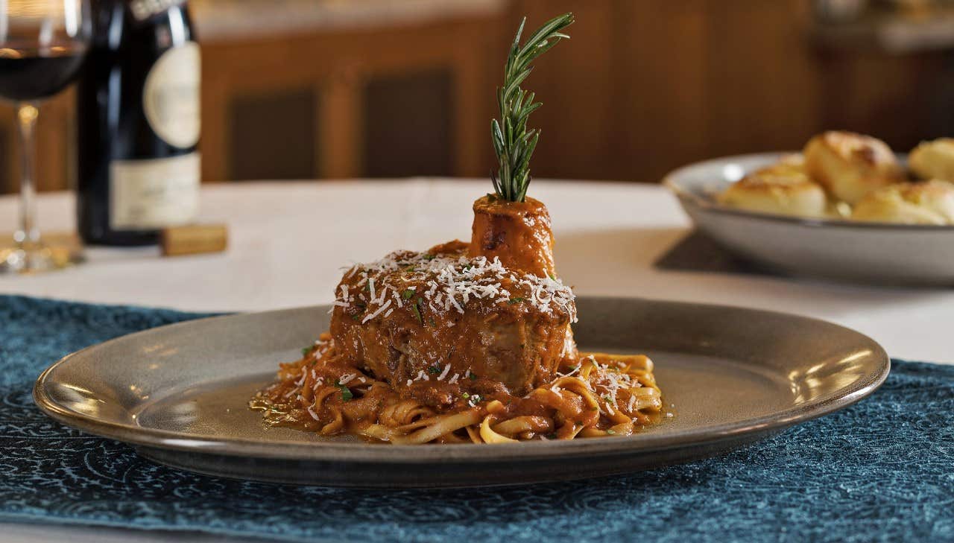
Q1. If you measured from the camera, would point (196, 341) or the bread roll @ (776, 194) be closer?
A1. Point (196, 341)

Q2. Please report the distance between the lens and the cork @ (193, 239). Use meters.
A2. About 1.081m

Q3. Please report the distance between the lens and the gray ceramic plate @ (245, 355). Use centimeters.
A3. About 80.8cm

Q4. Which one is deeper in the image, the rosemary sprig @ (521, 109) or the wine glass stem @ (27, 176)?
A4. The wine glass stem

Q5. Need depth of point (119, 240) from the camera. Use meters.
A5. About 1.097m

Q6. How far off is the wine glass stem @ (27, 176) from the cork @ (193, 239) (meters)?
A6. About 0.102m

